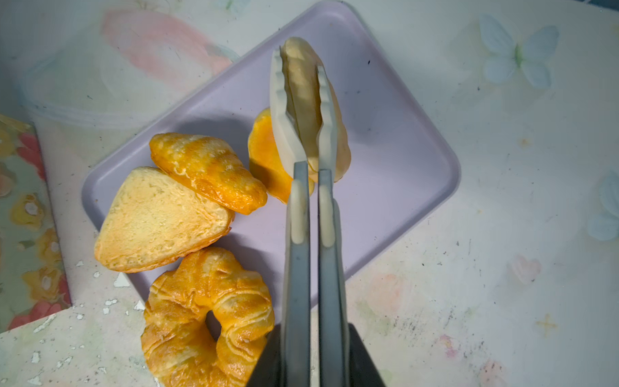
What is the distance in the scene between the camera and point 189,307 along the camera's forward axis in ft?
0.747

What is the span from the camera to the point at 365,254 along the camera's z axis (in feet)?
0.887

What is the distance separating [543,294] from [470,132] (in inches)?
8.08

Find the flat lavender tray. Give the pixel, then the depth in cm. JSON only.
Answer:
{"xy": [385, 167], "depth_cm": 28.0}

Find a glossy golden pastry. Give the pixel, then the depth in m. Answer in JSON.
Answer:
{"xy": [208, 171], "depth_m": 0.207}

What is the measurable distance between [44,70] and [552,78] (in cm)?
62.5

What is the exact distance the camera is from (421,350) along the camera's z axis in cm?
26.4

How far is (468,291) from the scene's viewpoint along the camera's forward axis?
0.271 m

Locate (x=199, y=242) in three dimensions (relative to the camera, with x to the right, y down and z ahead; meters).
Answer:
(-0.107, 0.045, 0.222)

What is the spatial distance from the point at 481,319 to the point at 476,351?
36mm

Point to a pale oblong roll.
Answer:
(302, 97)

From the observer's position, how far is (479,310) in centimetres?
26.9

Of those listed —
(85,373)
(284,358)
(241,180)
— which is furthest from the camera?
(85,373)

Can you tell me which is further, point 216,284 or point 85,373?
point 85,373

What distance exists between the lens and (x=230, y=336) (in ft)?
0.724

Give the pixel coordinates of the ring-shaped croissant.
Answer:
(204,326)

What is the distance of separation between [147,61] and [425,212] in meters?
0.379

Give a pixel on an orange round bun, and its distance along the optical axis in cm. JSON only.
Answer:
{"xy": [265, 157], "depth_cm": 22.4}

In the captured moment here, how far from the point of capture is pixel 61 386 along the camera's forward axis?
25.5cm

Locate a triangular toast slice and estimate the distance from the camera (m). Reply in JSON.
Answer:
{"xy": [159, 220], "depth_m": 0.224}

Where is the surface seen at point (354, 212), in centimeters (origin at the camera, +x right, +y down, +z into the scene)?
(5.4, 2.2, 27.4)

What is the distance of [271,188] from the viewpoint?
244 mm

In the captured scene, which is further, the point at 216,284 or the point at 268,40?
the point at 268,40
